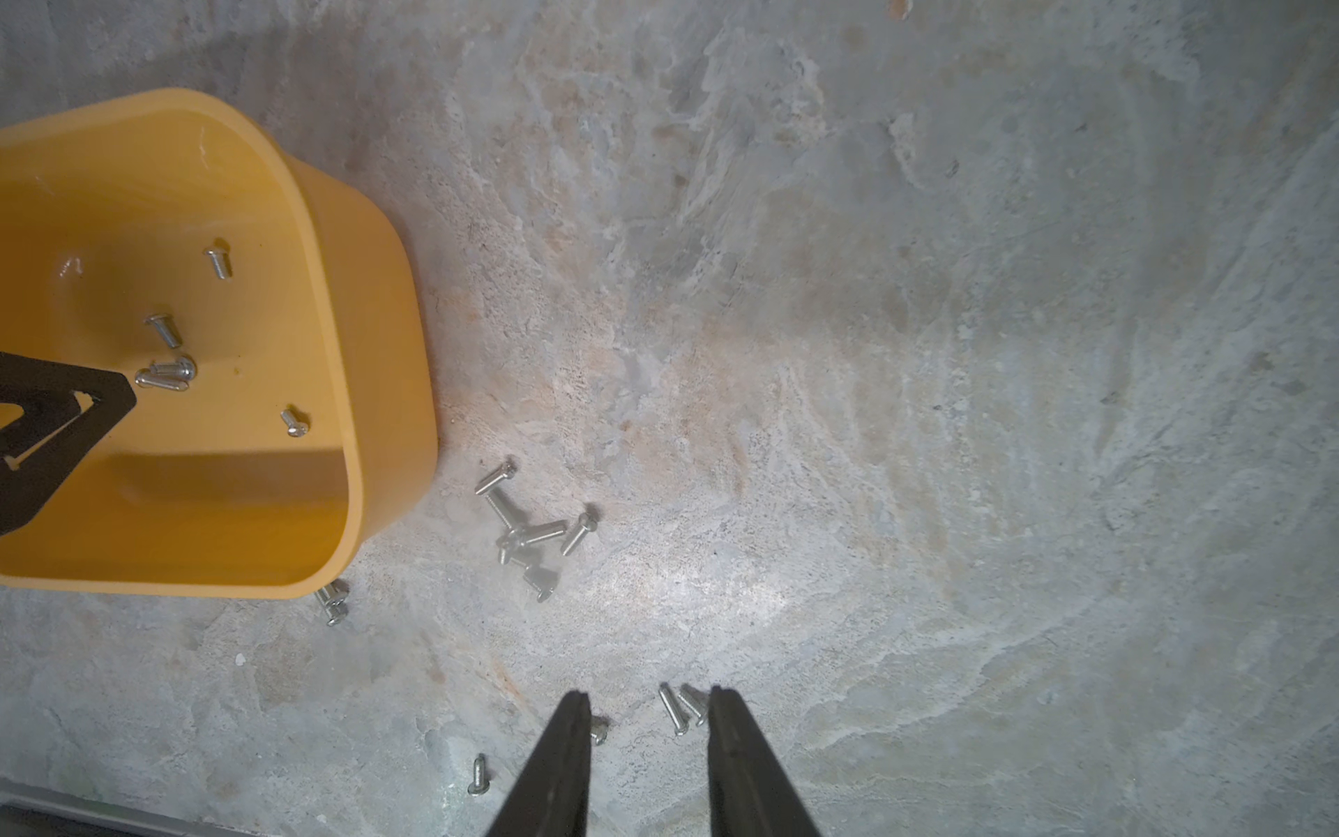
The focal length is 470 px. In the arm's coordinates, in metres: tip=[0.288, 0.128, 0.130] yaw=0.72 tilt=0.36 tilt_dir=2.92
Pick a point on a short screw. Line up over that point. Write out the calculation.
Short screw: pixel (583, 527)
Spot straight below the gripper: (710, 514)
Gap right in the picture ≈ -0.058 m
Gap up in the picture ≈ -0.009 m
Picture right, in the arm's axes = (cos(yaw), sin(yaw)) = (cos(0.72), sin(0.72)) = (0.752, 0.659)
Picture up, in the arm's axes = (-sin(yaw), cos(yaw)) = (-0.659, 0.752)
Move = gap right × picture right + gap up × picture up = -0.058 × (0.752, 0.659) + (-0.009) × (-0.659, 0.752) = (-0.038, -0.045) m
Goal = tip + move = (0.288, 0.128) + (-0.038, -0.045) = (0.250, 0.083) m
Distance to move = √((-0.038)² + (-0.045)²) = 0.059 m
Lined up already (within 0.02 m)? 0.059 ≥ 0.02, so no
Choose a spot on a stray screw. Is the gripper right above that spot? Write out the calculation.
Stray screw: pixel (476, 789)
Spot straight below the gripper: (710, 514)
Gap right in the picture ≈ -0.128 m
Gap up in the picture ≈ -0.162 m
Picture right, in the arm's axes = (cos(yaw), sin(yaw)) = (cos(0.72), sin(0.72)) = (0.752, 0.659)
Picture up, in the arm's axes = (-sin(yaw), cos(yaw)) = (-0.659, 0.752)
Move = gap right × picture right + gap up × picture up = -0.128 × (0.752, 0.659) + (-0.162) × (-0.659, 0.752) = (0.011, -0.206) m
Goal = tip + move = (0.288, 0.128) + (0.011, -0.206) = (0.299, -0.078) m
Distance to move = √(0.011² + (-0.206)²) = 0.206 m
Lined up (within 0.02 m)? 0.206 ≥ 0.02, so no
